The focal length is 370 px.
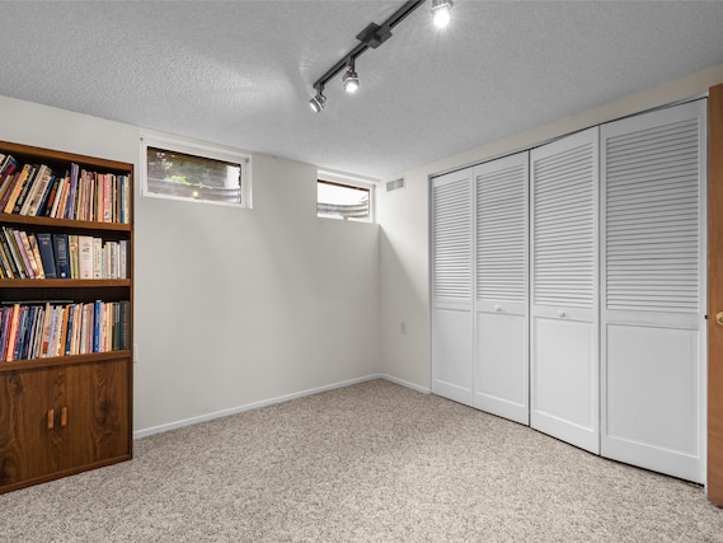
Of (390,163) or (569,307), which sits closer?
(569,307)

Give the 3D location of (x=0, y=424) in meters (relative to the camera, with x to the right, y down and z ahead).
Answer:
(-2.00, 0.84, 1.98)

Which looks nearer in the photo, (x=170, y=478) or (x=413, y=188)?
(x=170, y=478)

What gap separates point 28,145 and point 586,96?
3.55 meters

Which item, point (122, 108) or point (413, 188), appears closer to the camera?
point (122, 108)

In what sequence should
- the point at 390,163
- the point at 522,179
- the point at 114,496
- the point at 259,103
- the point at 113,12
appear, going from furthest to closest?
the point at 390,163 → the point at 522,179 → the point at 259,103 → the point at 114,496 → the point at 113,12

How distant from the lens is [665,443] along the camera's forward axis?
90.5 inches

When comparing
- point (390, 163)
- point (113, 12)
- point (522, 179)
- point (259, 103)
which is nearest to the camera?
point (113, 12)

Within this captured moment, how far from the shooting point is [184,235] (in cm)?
298

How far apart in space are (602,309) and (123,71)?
3.32 meters

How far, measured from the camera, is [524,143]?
9.97 ft

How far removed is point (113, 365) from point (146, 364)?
471 mm

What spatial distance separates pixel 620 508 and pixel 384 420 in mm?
1636

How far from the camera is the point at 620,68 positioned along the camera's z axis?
211cm

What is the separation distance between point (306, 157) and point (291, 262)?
104 cm

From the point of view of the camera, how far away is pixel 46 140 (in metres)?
2.41

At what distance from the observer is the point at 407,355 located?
407 centimetres

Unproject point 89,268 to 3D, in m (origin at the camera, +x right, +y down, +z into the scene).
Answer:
(-1.75, -0.02, 2.31)

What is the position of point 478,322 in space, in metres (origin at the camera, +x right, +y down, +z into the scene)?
(1.07, 0.47, 3.41)

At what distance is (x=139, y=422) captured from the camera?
9.06ft

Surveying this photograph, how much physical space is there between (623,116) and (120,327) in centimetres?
363

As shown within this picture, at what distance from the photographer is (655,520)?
1.87 meters

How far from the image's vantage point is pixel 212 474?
2234 millimetres
